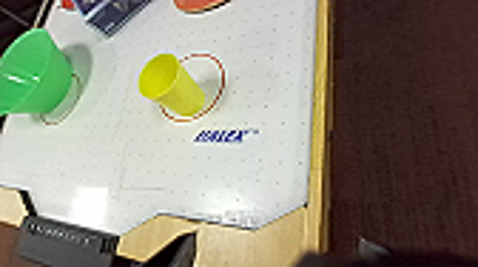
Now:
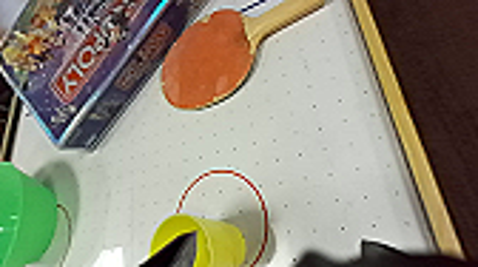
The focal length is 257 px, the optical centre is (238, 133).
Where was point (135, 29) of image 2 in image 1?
out of view
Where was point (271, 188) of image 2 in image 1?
[231, 67]
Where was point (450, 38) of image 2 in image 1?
[441, 39]
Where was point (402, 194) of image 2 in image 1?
[309, 71]
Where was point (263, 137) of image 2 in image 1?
[235, 34]
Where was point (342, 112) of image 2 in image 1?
[291, 21]
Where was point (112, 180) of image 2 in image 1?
[120, 58]
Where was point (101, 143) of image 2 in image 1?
[117, 32]
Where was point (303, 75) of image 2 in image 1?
out of view
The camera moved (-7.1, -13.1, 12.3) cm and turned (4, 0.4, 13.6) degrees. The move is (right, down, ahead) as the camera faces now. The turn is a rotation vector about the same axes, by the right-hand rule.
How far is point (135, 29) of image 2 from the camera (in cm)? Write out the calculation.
Match in image 1: out of view, so can't triangulate
Estimated depth: about 38.6 cm
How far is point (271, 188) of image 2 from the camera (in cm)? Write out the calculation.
Match in image 1: (231, 67)
Lens distortion: small
Without the rotation = (231, 67) rotated by (-4, -0.4, -13.6) degrees = (216, 89)
Disparity in y = 89 - 188 = -99 px
Pixels from centre = 89 - 133 = -44 px
Depth = (focal length * move down - pixels from centre * move ahead) / disparity = (257 * (-13.1) - (-44) * 12.3) / (-99) = (-3366.7 - (-541.2)) / (-99) = -2825.5 / (-99) = 28.5 cm
